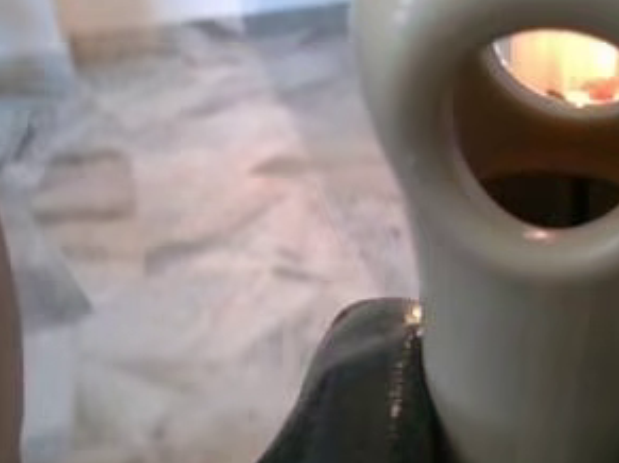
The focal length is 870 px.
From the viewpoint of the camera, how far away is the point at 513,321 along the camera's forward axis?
62mm

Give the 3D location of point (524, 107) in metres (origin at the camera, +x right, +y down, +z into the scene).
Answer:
(0.017, -0.010, 0.067)

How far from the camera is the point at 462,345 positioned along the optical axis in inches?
2.63

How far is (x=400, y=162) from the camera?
0.062m

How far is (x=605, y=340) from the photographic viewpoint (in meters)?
0.062

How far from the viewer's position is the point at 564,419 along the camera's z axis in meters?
0.067

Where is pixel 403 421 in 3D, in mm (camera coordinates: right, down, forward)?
(8, 15, 70)

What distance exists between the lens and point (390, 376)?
0.074 m

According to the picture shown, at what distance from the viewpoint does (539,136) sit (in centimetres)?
6.7

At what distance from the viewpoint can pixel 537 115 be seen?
0.220ft

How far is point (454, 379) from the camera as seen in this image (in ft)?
0.228
